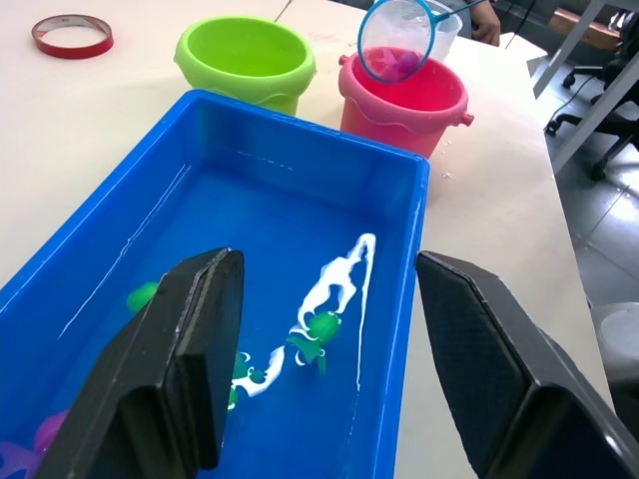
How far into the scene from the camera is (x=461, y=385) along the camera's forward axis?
0.072 metres

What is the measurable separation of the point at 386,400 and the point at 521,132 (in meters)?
0.459

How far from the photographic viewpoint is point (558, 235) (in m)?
0.384

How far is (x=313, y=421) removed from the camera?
210mm

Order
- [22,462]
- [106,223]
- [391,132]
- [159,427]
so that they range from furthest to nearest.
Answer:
[391,132] → [106,223] → [22,462] → [159,427]

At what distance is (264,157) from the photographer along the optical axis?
0.311m

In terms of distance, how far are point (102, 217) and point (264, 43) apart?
0.234 meters

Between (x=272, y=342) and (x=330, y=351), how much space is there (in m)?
0.036

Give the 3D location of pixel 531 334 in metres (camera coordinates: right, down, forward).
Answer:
(0.036, 0.015, 0.061)

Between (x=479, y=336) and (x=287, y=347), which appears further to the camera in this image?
(x=287, y=347)

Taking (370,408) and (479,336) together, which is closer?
(479,336)

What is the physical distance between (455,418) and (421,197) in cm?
20.2

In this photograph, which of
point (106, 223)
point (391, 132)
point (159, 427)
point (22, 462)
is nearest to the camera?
point (159, 427)

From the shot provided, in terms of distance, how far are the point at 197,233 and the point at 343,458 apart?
17.8cm

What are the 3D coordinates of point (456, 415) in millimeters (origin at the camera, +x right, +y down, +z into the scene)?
(28, 34, 73)

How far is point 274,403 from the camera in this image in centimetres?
21.4

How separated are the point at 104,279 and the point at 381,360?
0.556 ft

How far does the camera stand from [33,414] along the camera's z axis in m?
0.188

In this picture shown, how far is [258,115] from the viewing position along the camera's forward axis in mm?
290

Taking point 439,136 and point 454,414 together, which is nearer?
point 454,414

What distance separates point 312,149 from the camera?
0.294 m

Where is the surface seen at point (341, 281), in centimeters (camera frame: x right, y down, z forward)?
(2.2, 3.0, 27.8)

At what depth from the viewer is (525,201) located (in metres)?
0.410
